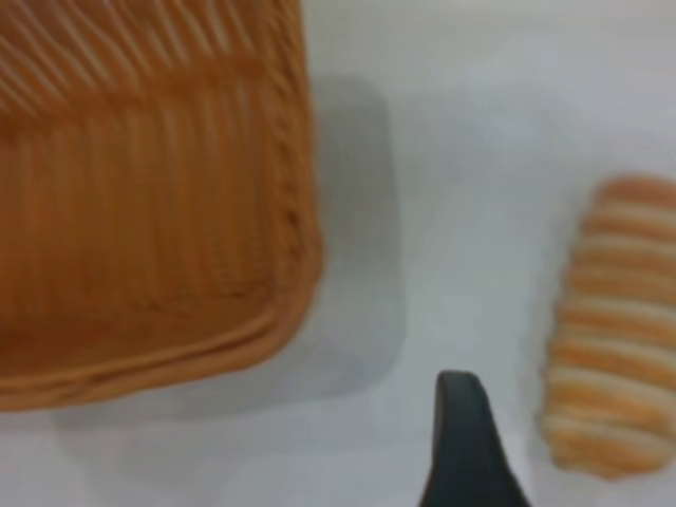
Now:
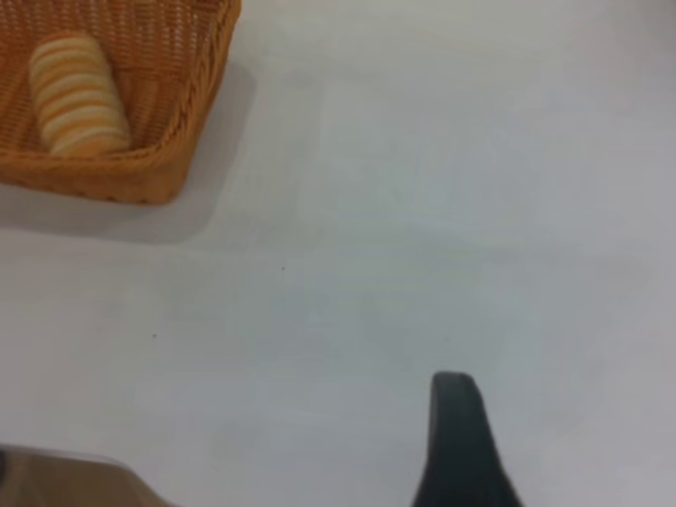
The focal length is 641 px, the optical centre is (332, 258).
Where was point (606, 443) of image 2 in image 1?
out of view
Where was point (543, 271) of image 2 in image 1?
out of view
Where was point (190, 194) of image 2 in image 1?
[363, 379]
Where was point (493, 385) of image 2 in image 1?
out of view
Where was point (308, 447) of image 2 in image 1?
out of view
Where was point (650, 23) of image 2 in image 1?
out of view
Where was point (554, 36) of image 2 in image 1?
out of view
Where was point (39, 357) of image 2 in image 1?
out of view
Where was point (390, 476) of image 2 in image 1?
out of view
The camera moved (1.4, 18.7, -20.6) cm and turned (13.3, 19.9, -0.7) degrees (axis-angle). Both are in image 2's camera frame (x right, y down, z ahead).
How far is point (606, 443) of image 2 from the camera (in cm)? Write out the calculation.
In image 1: out of view, so can't triangulate
Estimated depth ≈ 42.0 cm
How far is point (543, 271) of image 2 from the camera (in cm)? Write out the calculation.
In image 1: out of view, so can't triangulate
Estimated depth ≈ 48.3 cm
